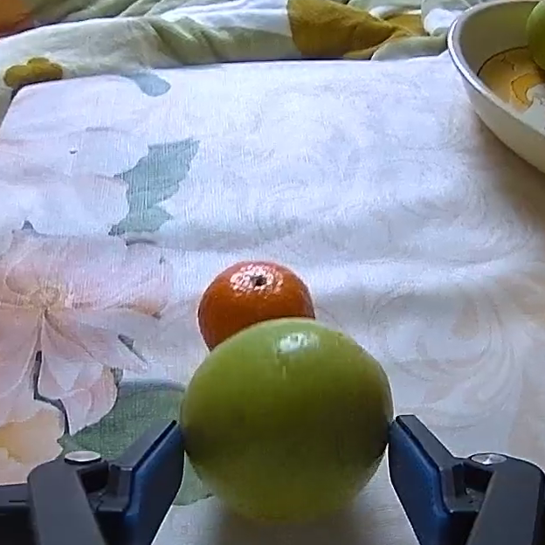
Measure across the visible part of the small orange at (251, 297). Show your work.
True size ~ 3.4 cm
Edge pixels: (197, 314), (304, 282)
Size in pixels = sqrt((304 - 197)**2 + (314 - 282)**2) = 112 px
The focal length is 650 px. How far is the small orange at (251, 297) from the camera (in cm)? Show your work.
Depth = focal length * true size / size in pixels = 650 * 3.4 / 112 = 19.7 cm
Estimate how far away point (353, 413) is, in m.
0.134
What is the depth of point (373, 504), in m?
0.179
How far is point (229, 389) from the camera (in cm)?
13.5
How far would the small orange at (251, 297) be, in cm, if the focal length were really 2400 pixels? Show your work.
Depth = focal length * true size / size in pixels = 2400 * 3.4 / 112 = 72.9 cm
